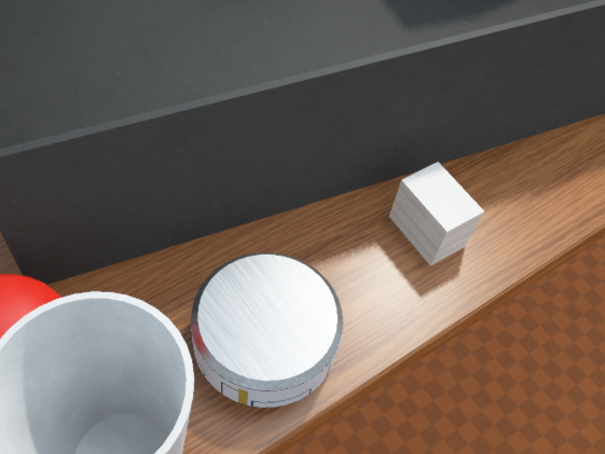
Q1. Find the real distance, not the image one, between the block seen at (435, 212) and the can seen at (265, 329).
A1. 129 millimetres.

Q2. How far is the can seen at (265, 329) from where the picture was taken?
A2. 368 millimetres.

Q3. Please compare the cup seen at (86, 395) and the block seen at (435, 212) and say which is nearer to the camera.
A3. The cup.

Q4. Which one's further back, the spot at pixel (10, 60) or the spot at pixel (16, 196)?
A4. The spot at pixel (10, 60).

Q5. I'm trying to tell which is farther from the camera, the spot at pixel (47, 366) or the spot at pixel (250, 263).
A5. The spot at pixel (250, 263).

